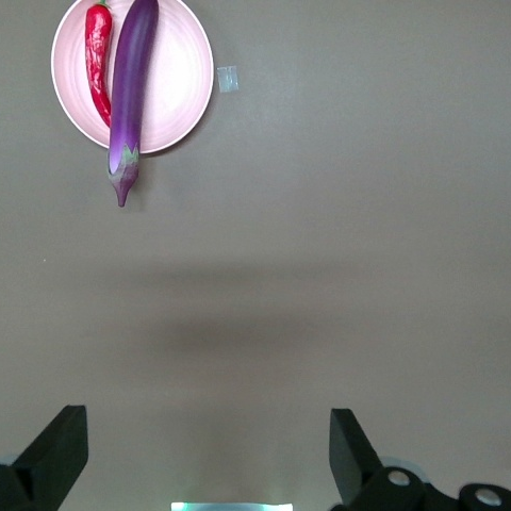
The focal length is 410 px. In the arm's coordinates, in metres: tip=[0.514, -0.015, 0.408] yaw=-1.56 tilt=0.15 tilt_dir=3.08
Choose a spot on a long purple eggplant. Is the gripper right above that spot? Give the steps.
Long purple eggplant: at (132, 86)
Where the gripper would land: (231, 233)
Error right in the picture ≈ -0.112 m
Error up in the picture ≈ 0.186 m
Picture right, in the arm's axes = (cos(yaw), sin(yaw)) = (cos(-1.56), sin(-1.56)) = (0.011, -1.000)
Picture up, in the arm's axes = (-sin(yaw), cos(yaw)) = (1.000, 0.011)
Move = error right × picture right + error up × picture up = -0.112 × (0.011, -1.000) + 0.186 × (1.000, 0.011) = (0.185, 0.114) m
Target = tip + move = (0.514, -0.015) + (0.185, 0.114) = (0.699, 0.099) m
Length of the move = √(0.185² + 0.114²) = 0.217 m
Lined up (within 0.02 m)? 0.217 ≥ 0.02, so no
